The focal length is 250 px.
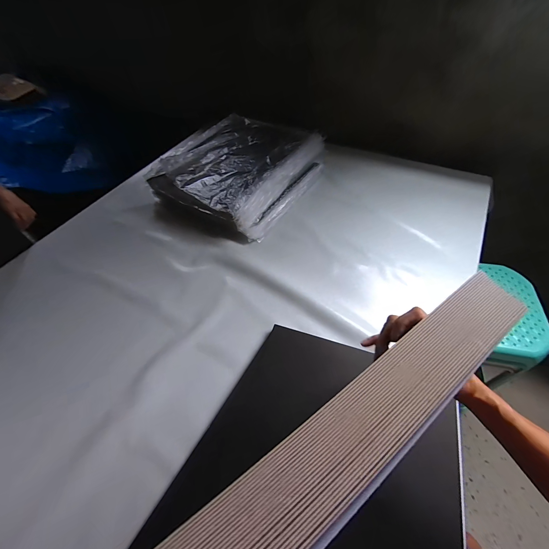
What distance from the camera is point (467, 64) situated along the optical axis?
78.7 cm

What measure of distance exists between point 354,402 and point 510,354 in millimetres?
891

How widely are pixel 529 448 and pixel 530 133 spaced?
116.8 cm

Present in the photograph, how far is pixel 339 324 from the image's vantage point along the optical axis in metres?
0.592

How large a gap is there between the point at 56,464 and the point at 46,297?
1.362 feet

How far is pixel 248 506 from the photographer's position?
12.5cm

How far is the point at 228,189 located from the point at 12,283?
683 millimetres

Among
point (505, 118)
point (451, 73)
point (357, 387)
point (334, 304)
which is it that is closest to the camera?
point (357, 387)

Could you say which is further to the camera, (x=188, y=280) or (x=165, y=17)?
(x=165, y=17)

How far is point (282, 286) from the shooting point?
67.0 centimetres

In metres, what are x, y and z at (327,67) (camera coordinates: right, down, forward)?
(0.228, -0.881, 1.053)

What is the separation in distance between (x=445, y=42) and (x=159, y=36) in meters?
1.401

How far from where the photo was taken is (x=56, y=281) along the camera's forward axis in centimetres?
72.7

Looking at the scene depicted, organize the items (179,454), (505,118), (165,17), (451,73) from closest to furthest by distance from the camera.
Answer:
(179,454)
(451,73)
(505,118)
(165,17)

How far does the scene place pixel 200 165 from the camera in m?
0.880

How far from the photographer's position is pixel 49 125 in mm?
1618

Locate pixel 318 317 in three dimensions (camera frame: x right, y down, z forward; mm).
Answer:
(109, 106, 608)

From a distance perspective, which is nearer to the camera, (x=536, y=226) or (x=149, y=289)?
(x=149, y=289)

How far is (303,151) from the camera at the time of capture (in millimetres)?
890

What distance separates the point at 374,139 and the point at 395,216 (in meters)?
0.553

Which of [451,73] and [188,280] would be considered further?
[451,73]

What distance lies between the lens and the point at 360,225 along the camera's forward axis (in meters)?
0.806

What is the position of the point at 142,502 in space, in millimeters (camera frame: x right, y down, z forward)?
(-240, 414, 448)
